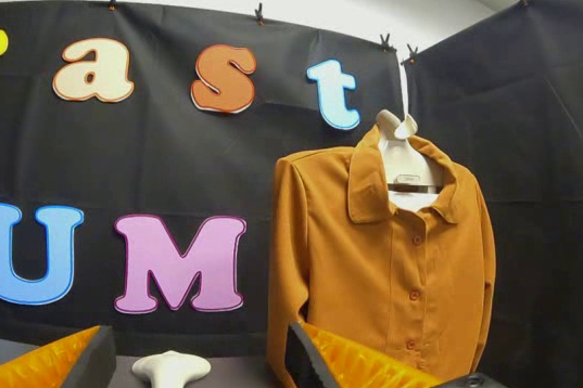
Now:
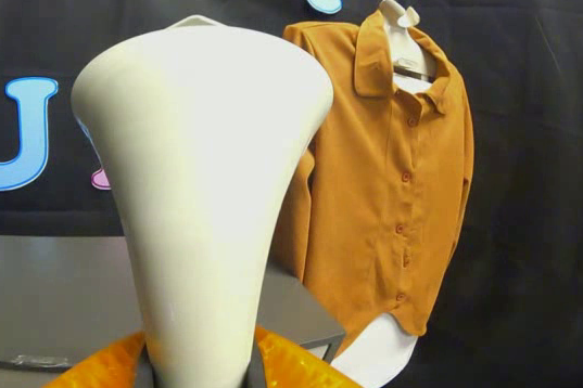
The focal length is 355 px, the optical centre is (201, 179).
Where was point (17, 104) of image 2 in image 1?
[46, 229]
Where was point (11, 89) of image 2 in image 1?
[40, 215]
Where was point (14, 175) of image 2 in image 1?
[41, 292]
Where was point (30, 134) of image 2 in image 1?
[57, 258]
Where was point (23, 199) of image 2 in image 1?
[48, 315]
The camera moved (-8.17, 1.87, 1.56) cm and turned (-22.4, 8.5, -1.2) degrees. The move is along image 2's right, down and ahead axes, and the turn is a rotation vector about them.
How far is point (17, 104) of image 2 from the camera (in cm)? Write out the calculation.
Same point in image 1: (46, 229)
Lens distortion: too large to triangulate
Depth by eye ≈ 75.7 cm
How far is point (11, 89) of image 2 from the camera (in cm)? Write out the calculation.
Same point in image 1: (40, 215)
Lens distortion: too large to triangulate
Depth by eye ≈ 74.0 cm
